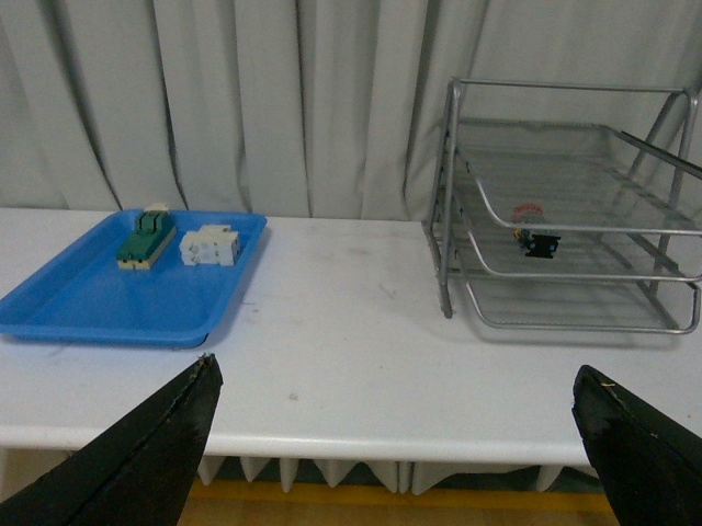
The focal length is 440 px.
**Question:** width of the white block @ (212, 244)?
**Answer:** 0.082 meters

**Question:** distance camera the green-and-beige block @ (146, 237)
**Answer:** 0.640 meters

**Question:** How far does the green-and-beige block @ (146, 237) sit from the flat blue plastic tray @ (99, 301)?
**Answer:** 0.124 meters

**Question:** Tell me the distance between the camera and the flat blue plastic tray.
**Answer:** 0.557 meters

